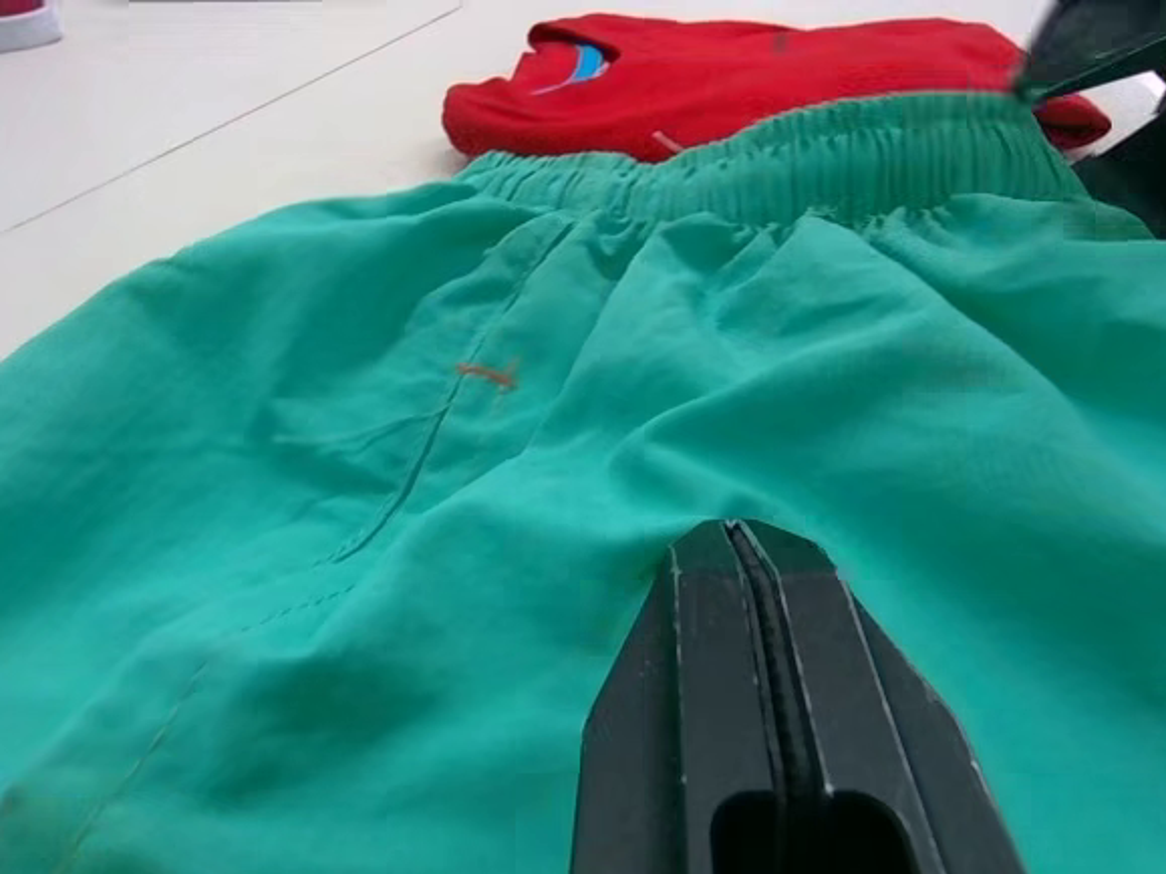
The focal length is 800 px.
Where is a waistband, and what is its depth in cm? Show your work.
Pixel: (852, 162)
Edge pixels: (515, 199), (1043, 140)
Size in pixels = sqrt((1043 - 515)**2 + (199 - 140)**2) = 531 px
Physical size ~ 10.9 cm
Depth = focal length * physical size / size in pixels = 800 * 10.9 / 531 = 16.4 cm
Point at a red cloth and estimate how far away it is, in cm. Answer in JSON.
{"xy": [655, 71], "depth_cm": 24.1}
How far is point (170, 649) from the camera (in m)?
0.09
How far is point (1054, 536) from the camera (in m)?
0.09
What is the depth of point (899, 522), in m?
0.10
